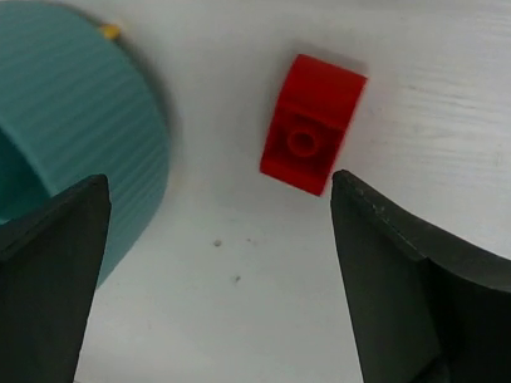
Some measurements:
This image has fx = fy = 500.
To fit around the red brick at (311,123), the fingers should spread three centimetres.
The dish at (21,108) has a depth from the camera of eighteen centimetres.
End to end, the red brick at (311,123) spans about six centimetres.
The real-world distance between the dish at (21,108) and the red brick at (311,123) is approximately eleven centimetres.
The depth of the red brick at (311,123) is twenty-one centimetres.
